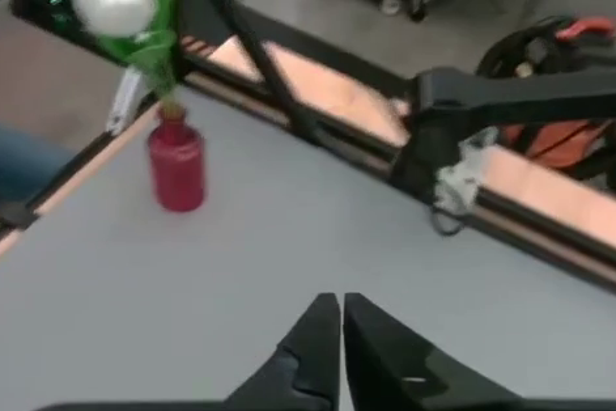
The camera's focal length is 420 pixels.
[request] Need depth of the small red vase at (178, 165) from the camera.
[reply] 43.0cm.
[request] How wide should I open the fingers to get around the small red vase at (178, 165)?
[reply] 5.5cm.
